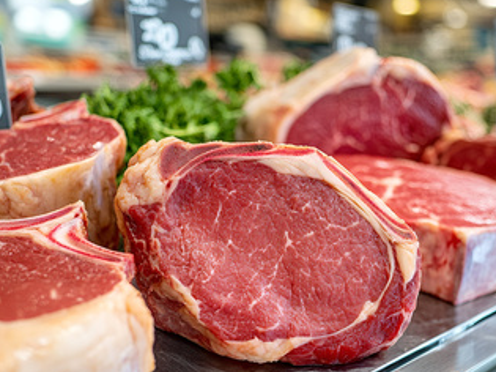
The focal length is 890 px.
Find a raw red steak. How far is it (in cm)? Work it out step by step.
Pixel: (266, 252)
Endpoints: (118, 196), (414, 306)
Size in pixels = √((414 - 118)² + (306 - 196)²) = 316 px
Physical size ≈ 19.0 cm
Distance from the camera = focal length × physical size / size in pixels = 890 × 19.0 / 316 = 53.5 cm
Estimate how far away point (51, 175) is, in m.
0.557
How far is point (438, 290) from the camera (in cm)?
62.7
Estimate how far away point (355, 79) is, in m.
0.745
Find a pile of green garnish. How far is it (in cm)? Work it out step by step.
Pixel: (178, 106)
Endpoints: (92, 112), (259, 87)
Size in pixels = √((259 - 92)² + (112 - 87)²) = 169 px
Physical size ≈ 13.6 cm
Distance from the camera = focal length × physical size / size in pixels = 890 × 13.6 / 169 = 71.6 cm
